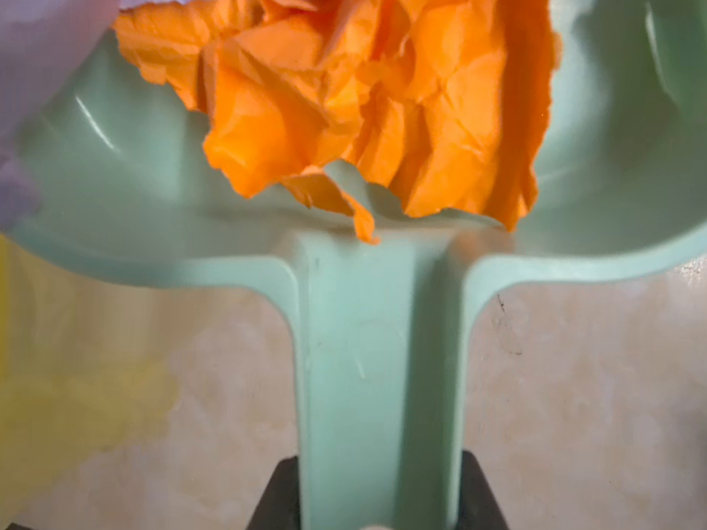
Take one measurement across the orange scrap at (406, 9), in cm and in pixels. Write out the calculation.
Real size ≈ 5.7 cm
Opposite edges: (189, 2), (548, 14)
Apparent size = sqrt((548 - 189)^2 + (14 - 2)^2) = 359 px
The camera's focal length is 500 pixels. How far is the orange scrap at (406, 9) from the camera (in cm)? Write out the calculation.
Depth = focal length * real size / apparent size = 500 * 5.7 / 359 = 7.9 cm
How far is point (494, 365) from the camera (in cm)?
37.3
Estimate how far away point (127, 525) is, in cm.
45.7
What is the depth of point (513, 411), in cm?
37.3
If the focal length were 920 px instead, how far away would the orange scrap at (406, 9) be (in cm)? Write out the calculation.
Depth = focal length * real size / apparent size = 920 * 5.7 / 359 = 14.6 cm
